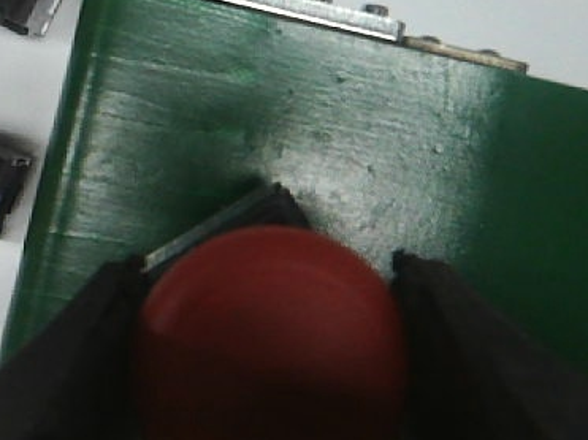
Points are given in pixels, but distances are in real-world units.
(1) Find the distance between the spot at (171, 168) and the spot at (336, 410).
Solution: 92 millimeters
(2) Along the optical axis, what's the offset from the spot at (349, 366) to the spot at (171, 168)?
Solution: 75 millimeters
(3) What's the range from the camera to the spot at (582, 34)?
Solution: 264 millimeters
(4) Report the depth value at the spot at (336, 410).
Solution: 113 millimeters
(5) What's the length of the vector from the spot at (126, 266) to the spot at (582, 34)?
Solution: 202 millimeters
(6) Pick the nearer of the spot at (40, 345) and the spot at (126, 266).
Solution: The spot at (40, 345)
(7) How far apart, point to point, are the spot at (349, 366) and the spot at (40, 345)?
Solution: 42 millimeters
